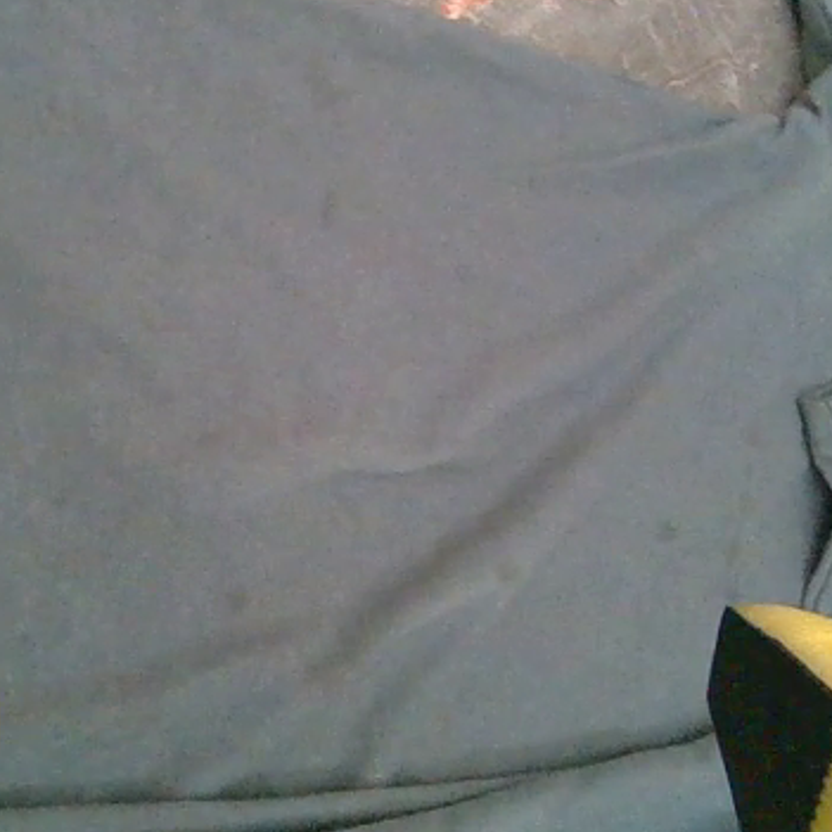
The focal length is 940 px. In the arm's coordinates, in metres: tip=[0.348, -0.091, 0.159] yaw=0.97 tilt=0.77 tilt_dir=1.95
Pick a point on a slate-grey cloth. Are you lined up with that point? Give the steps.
Slate-grey cloth: at (295, 366)
Where the gripper would land if lowered straight down: (62, 549)
Error right in the image ≈ 0.060 m
Error up in the image ≈ 0.046 m
Image right, in the arm's axes = (cos(yaw), sin(yaw)) = (cos(0.97), sin(0.97)) = (0.565, 0.825)
Image up, in the arm's axes = (-sin(yaw), cos(yaw)) = (-0.825, 0.565)
Move = error right × image right + error up × image up = 0.060 × (0.565, 0.825) + 0.046 × (-0.825, 0.565) = (-0.004, 0.075) m
Target = tip + move = (0.348, -0.091) + (-0.004, 0.075) = (0.344, -0.016) m
Length of the move = √((-0.004)² + 0.075²) = 0.075 m
Lined up (within 0.02 m)? 0.075 ≥ 0.02, so no
